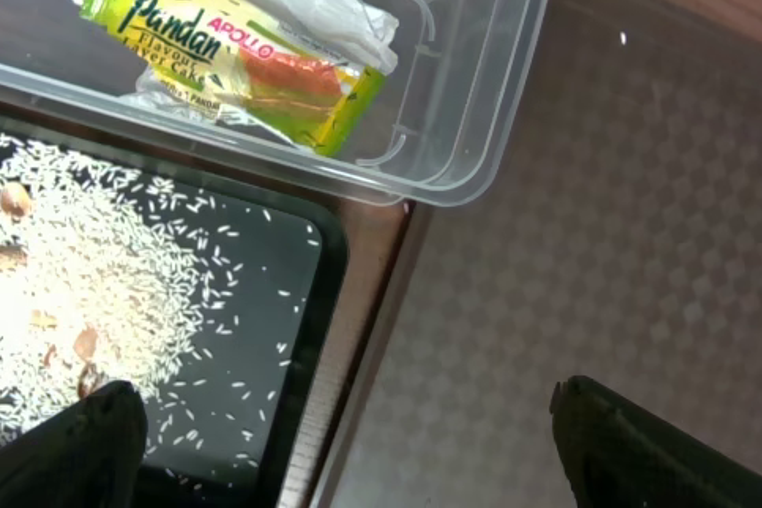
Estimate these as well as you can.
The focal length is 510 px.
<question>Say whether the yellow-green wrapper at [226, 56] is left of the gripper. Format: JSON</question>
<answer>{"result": true}</answer>
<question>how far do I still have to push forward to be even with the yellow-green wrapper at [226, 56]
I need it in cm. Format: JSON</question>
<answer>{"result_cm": 19}</answer>
